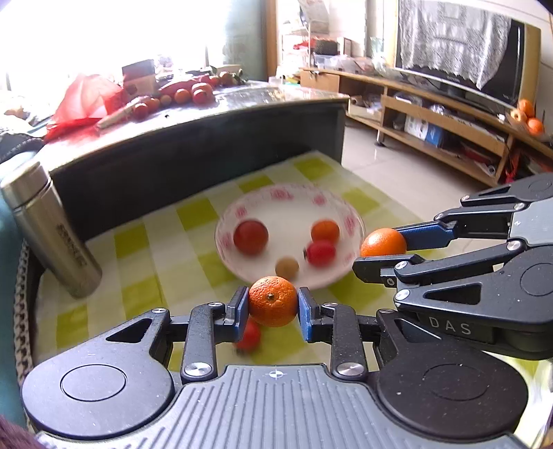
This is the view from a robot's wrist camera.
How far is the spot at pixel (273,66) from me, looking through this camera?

2459 mm.

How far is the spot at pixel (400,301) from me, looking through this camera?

98 mm.

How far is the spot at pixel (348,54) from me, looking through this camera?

1548 mm.

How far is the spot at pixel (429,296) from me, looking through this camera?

91 mm.

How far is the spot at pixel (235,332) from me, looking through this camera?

103 mm.

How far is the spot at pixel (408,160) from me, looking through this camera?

1228 mm.

